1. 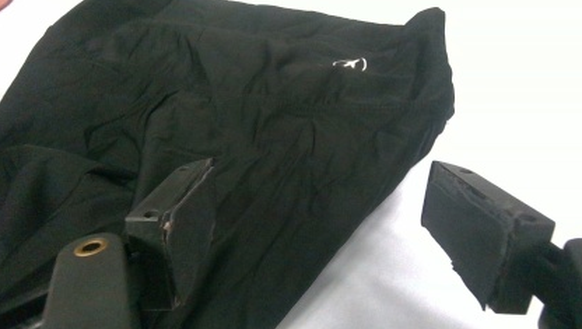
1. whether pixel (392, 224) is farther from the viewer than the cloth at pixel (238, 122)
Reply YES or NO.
NO
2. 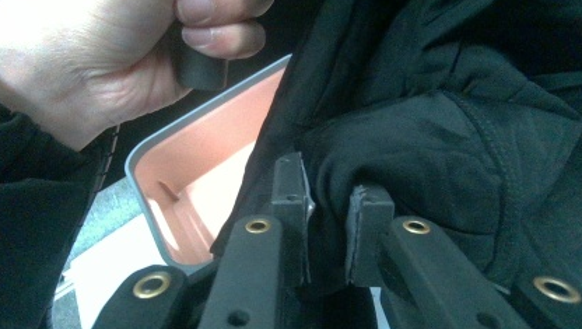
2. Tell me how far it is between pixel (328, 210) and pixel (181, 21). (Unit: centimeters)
roughly 9.3cm
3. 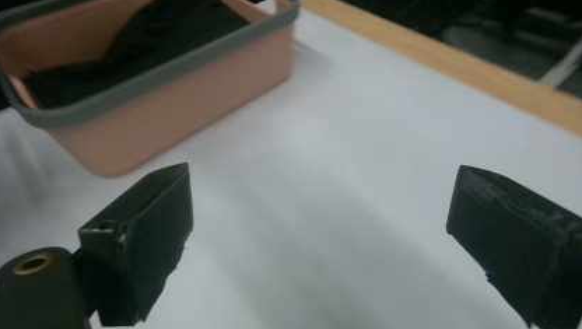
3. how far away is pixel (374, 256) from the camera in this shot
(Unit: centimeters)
roughly 22.9cm
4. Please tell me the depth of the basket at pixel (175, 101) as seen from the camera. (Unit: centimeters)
roughly 26.4cm
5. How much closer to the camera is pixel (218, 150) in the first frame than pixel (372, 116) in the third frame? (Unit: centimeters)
13.7cm
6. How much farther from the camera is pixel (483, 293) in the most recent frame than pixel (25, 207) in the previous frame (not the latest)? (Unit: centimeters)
10.0cm
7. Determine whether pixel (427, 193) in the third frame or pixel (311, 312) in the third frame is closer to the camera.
pixel (311, 312) in the third frame
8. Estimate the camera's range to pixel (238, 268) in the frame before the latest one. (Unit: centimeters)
roughly 6.0cm
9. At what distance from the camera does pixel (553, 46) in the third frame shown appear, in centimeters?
roughly 147.9cm
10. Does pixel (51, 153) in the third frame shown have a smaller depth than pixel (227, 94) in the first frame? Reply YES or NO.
NO
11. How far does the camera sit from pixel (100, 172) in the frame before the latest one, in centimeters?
roughly 15.7cm
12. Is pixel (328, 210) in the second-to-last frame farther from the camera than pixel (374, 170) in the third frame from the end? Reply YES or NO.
NO
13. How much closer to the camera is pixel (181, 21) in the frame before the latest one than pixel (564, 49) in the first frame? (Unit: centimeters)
8.4cm
